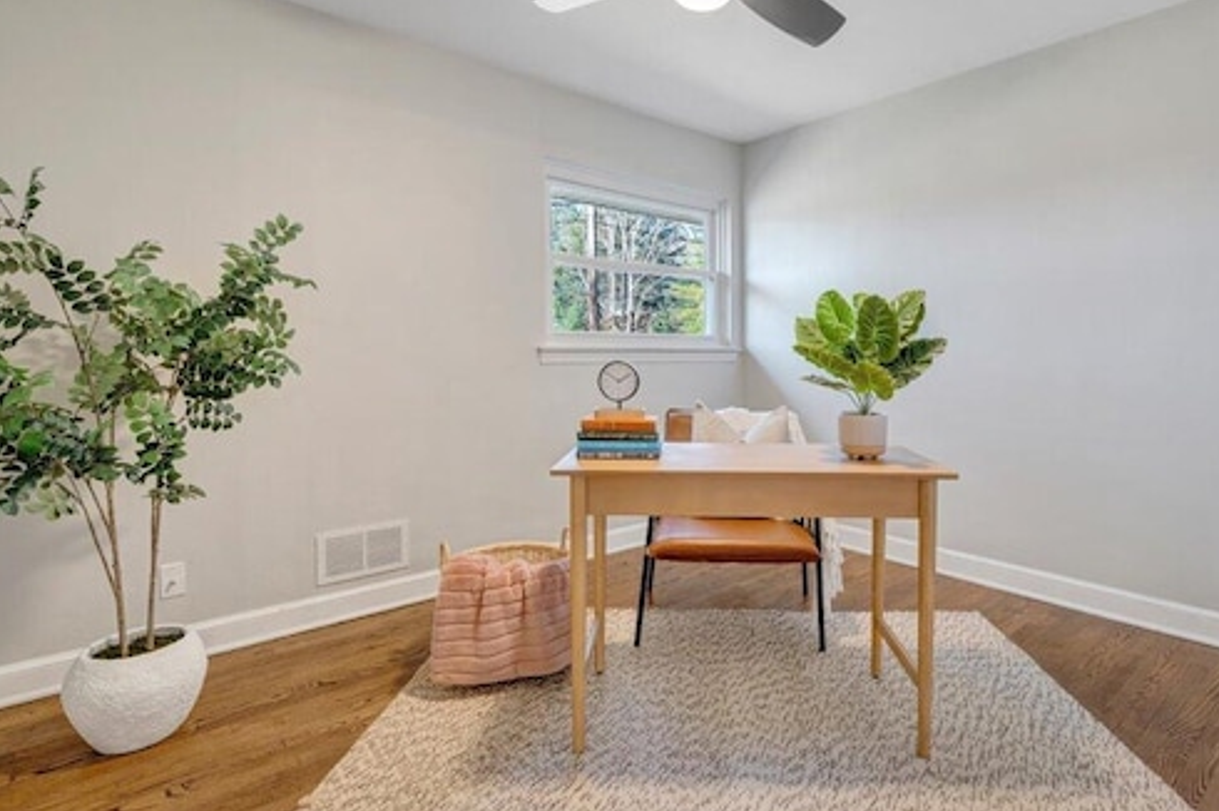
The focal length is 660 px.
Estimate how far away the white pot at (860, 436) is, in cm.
185.1
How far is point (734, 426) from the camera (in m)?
2.58
